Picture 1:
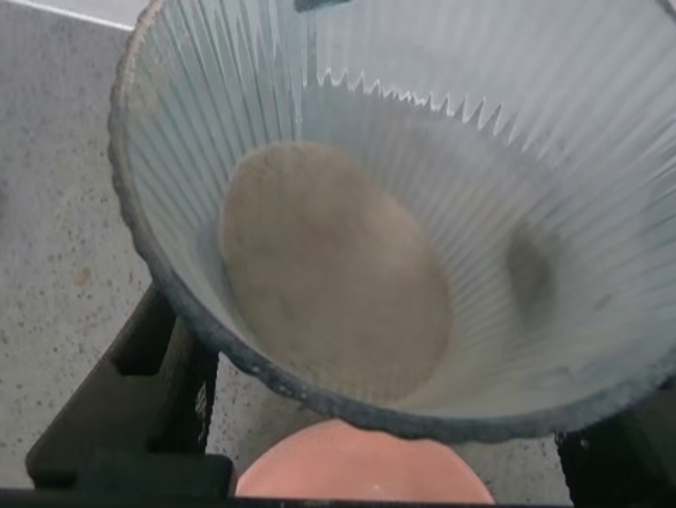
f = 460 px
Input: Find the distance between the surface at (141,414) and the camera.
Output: roughly 2.8 in
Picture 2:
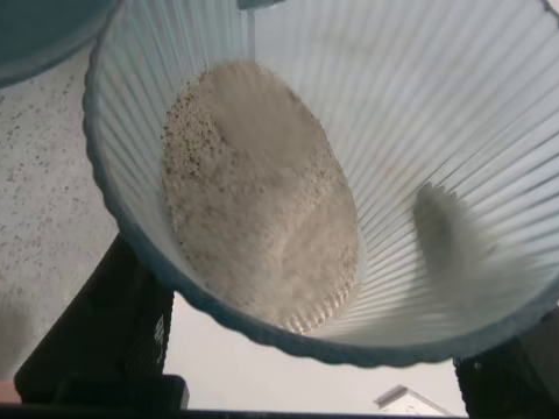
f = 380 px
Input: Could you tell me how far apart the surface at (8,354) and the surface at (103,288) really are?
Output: roughly 11.0 in
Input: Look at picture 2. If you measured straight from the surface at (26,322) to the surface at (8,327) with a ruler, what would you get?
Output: roughly 0.7 in
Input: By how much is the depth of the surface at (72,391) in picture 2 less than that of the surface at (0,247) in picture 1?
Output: 8.8 in
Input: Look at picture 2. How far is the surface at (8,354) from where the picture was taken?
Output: roughly 11.1 in
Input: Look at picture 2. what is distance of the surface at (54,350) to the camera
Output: roughly 2.7 in
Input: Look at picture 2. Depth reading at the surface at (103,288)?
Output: roughly 3.1 in
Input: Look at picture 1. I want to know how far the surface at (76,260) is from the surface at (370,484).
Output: roughly 9.0 in
